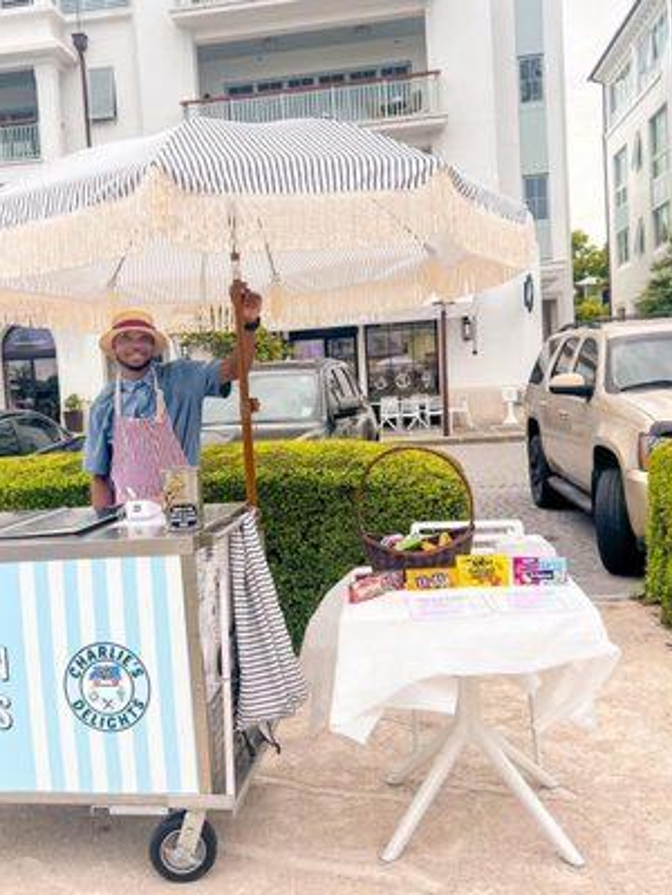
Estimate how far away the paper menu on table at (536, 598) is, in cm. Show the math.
Opposite edges: (495, 601), (568, 598)
Real size ≈ 24.2 cm
Size in pixels = √((568 - 495)² + (601 - 598)²) = 73 px
Focal length ≈ 960 px
Depth = focal length × real size / size in pixels = 960 × 24.2 / 73 = 318.2 cm
